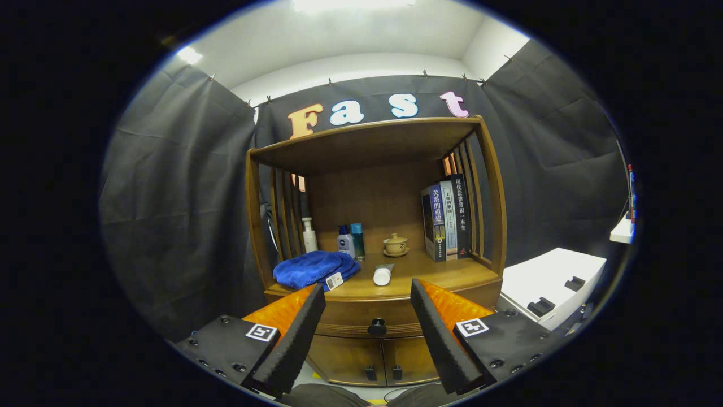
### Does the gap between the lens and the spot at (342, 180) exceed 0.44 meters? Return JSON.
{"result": true}

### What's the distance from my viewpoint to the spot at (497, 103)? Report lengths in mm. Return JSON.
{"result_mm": 1043}

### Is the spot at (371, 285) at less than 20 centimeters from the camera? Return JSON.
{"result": false}

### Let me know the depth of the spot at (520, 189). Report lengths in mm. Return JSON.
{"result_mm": 1000}

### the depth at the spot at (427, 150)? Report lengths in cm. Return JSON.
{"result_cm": 54.6}

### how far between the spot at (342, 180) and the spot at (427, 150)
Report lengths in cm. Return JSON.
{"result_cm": 37.5}

